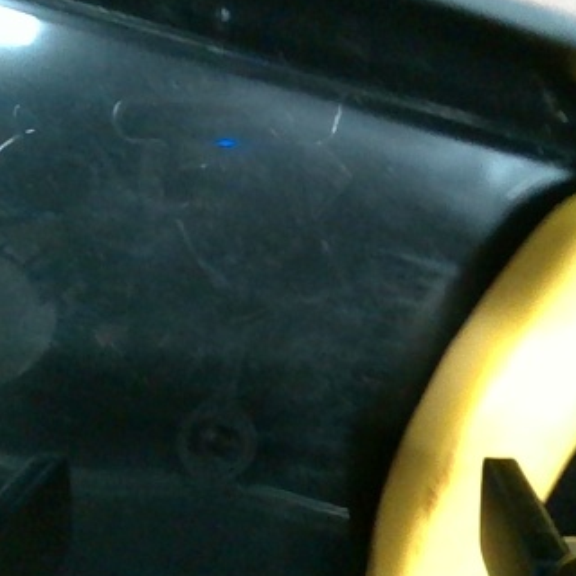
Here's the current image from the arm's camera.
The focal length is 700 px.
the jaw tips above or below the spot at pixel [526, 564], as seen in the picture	above
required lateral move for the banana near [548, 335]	right
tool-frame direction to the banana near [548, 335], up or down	up
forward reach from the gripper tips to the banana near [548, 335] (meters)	0.013
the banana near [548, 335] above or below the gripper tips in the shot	above
